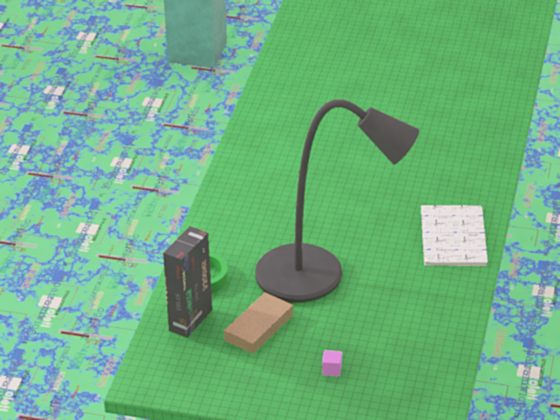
Operator: Work out how far the box @ (258,323) is from the camera's viewpoint. Use a full sentence.
Robot: Along the camera's viewing axis, the box @ (258,323) is 3.13 m out.
Operator: Can you tell how far the book @ (453,235) is from the camera? Use a full sentence.
Robot: Measured from the camera, the book @ (453,235) is 3.34 m away.
Operator: The surface at (292,125) — depth? Use a full sentence.
Robot: Measured from the camera, the surface at (292,125) is 3.65 m away.
Operator: What depth would a depth sensor at the camera report for the surface at (297,237)? Use a full sentence.
Robot: From the lens, the surface at (297,237) is about 3.21 m away.
Operator: I want to know how far the surface at (459,230) is from the camera. Use a full sentence.
Robot: From where the picture was taken, the surface at (459,230) is about 3.36 m away.
Operator: Depth check: is the block @ (332,363) in front of the surface at (58,213) from the camera's point of view?
Robot: Yes
Operator: how about the surface at (290,302), is it farther than 2 m from the camera
Robot: Yes
